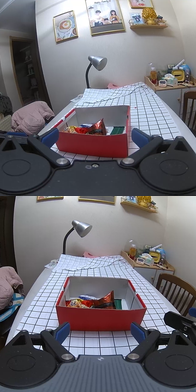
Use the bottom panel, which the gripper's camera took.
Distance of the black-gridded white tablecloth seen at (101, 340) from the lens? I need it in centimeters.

33.7 cm

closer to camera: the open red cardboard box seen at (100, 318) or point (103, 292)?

the open red cardboard box seen at (100, 318)

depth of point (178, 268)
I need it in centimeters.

104.1 cm

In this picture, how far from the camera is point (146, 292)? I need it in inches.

24.6 in

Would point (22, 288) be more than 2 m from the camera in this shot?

no

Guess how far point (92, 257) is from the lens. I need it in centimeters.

115.0 cm

